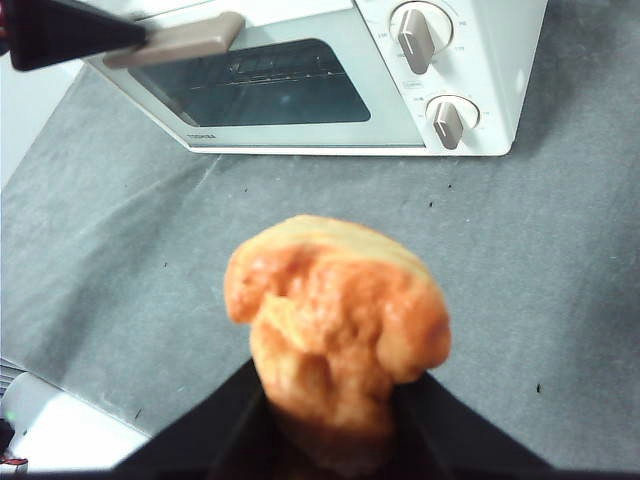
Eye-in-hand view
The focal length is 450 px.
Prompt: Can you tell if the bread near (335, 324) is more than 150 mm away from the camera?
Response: No

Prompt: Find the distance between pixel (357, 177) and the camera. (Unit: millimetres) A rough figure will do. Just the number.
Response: 435

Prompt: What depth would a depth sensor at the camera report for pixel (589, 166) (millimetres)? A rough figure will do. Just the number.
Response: 335

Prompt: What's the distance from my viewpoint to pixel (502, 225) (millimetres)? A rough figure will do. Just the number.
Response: 346

